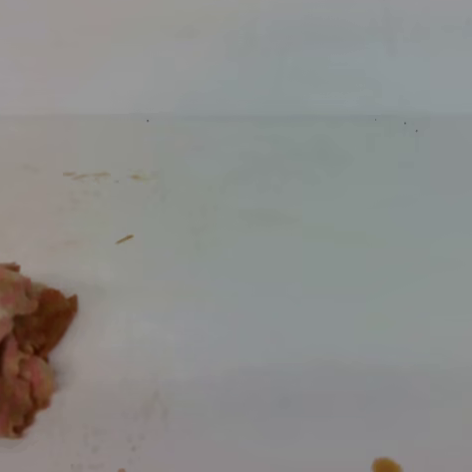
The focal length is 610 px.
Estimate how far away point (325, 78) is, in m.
0.588
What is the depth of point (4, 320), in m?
0.306
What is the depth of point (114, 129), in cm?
57.1
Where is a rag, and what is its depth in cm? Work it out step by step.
Location: (18, 357)
Opposite edges: (30, 280), (30, 425)
Span in the image = 425 − 280 = 145 px
Physical span ≈ 7.7 cm
Distance from the camera = focal length × physical span ÷ span in the image = 610 × 7.7 ÷ 145 = 32.4 cm
